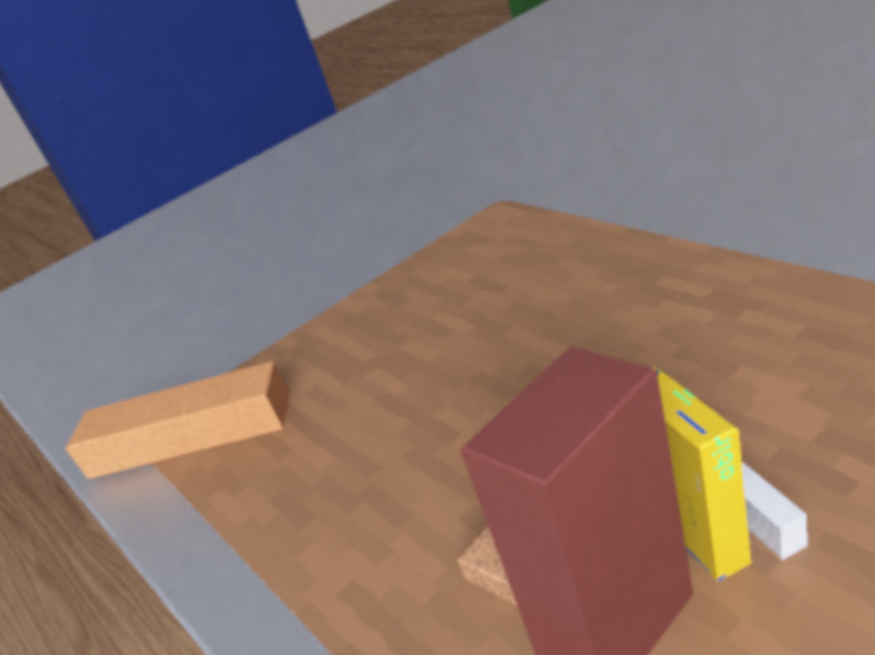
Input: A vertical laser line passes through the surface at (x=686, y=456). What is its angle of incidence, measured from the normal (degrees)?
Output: 90
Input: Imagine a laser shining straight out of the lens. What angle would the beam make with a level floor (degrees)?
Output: 30
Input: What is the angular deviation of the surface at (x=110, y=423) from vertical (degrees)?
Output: 90
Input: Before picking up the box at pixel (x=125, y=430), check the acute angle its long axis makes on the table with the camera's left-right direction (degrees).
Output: 2
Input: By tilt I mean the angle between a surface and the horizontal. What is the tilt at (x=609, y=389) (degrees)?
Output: 0
